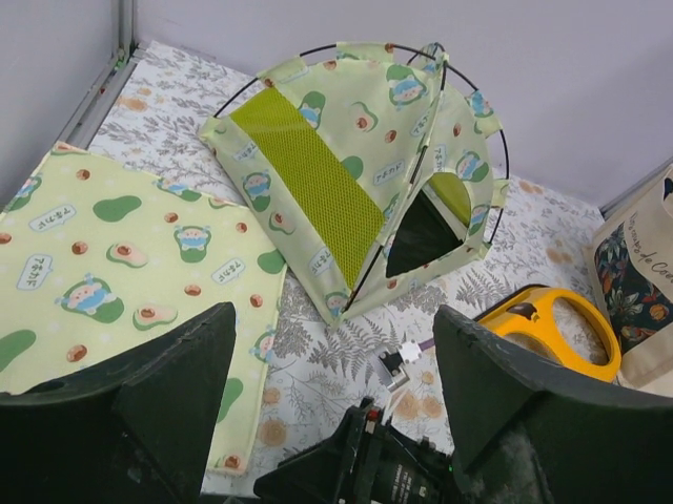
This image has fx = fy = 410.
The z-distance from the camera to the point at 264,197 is 567 mm.
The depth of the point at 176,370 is 92 mm.
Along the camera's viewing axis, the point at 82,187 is 501 mm out.
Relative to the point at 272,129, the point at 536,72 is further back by 217 mm.
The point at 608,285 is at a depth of 771 mm.
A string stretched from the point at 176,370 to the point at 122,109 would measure 648 mm.
